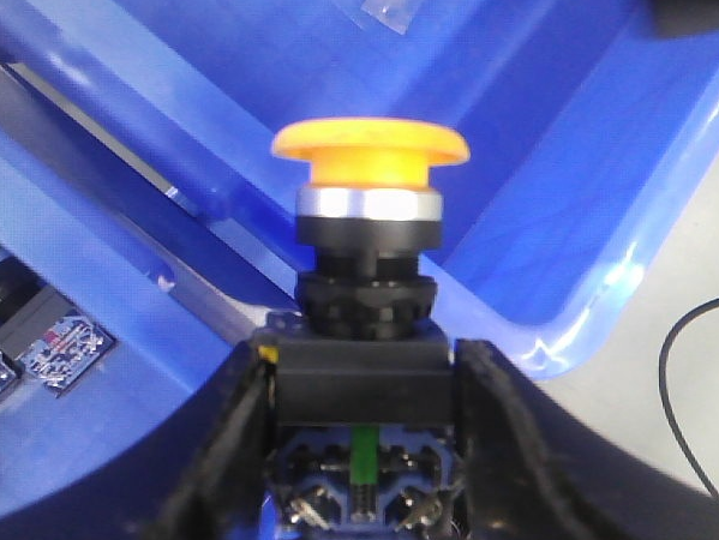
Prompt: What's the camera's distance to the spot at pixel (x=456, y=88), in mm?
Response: 366 millimeters

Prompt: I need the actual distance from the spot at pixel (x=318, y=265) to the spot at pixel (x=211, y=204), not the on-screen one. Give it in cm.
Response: 7.7 centimeters

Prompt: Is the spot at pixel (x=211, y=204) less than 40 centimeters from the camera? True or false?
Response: true

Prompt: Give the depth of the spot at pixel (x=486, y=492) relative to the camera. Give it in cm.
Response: 9.7 centimeters

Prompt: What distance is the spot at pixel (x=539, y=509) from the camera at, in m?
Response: 0.076 meters

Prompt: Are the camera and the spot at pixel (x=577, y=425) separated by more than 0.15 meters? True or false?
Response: false

